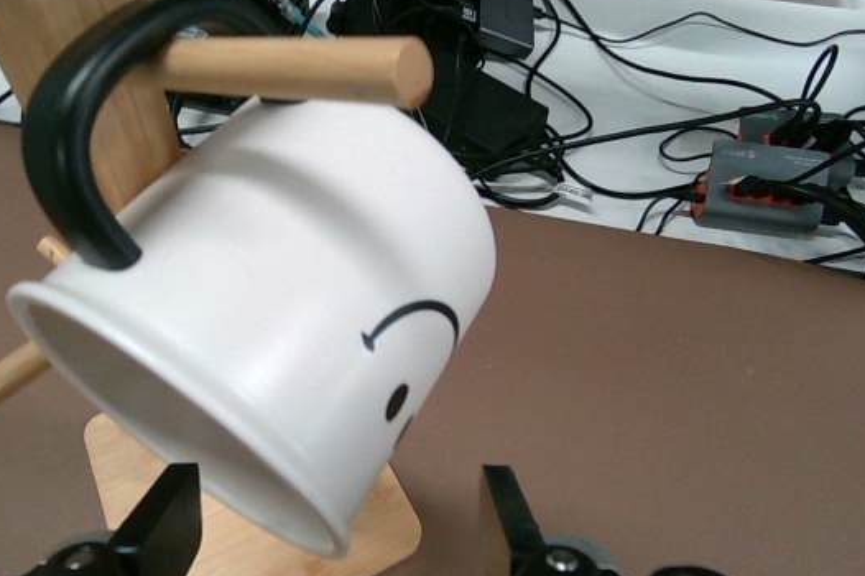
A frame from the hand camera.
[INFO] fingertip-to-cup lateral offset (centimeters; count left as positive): 1
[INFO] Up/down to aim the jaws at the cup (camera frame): up
